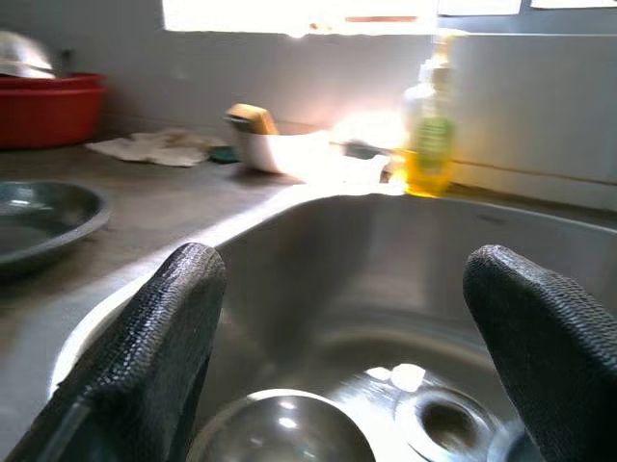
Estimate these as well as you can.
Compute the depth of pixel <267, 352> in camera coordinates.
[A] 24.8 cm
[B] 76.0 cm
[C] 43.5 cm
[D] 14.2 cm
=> C
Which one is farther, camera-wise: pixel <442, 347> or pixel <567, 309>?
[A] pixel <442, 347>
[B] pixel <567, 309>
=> A
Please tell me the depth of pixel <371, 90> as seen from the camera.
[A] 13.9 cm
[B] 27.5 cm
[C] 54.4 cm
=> C
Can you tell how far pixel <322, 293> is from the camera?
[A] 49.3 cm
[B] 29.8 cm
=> A
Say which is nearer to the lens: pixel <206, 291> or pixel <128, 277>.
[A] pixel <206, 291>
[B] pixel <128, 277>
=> A
